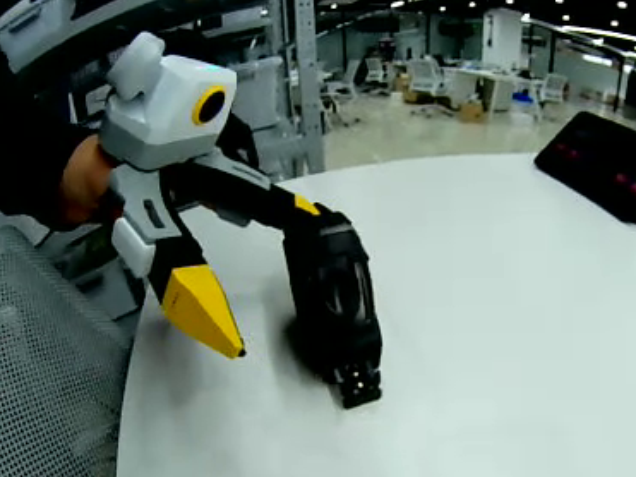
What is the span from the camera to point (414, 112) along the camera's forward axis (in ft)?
12.42

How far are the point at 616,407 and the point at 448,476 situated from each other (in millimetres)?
118

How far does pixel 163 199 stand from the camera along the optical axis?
0.665 feet

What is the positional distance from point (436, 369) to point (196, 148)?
20.5 cm

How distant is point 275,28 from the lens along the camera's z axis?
1786 mm

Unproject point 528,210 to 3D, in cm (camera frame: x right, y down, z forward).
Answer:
(23.6, -4.3, 36.7)

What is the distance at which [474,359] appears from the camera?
0.20 metres

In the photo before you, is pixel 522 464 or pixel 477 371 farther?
pixel 477 371

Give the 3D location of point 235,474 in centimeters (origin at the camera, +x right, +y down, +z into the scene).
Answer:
(-5.1, 12.1, 16.3)

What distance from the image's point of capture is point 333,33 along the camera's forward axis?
528.6 centimetres

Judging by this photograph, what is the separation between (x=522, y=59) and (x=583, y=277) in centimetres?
558.5

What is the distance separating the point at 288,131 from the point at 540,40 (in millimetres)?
5075

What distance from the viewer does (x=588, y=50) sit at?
378.9 cm

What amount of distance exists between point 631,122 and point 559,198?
16.696 ft

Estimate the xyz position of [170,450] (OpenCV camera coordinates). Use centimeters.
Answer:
(-9.7, 11.8, 18.1)

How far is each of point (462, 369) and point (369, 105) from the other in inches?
177.72

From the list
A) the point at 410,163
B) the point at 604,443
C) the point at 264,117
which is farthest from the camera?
the point at 264,117

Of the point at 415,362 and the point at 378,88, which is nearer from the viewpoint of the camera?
the point at 415,362

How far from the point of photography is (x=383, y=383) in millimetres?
199

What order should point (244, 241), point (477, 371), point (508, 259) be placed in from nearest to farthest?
point (477, 371) → point (508, 259) → point (244, 241)

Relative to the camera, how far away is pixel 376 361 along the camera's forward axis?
0.21 metres

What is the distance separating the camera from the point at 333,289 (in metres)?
0.21

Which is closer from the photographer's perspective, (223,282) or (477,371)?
(477,371)
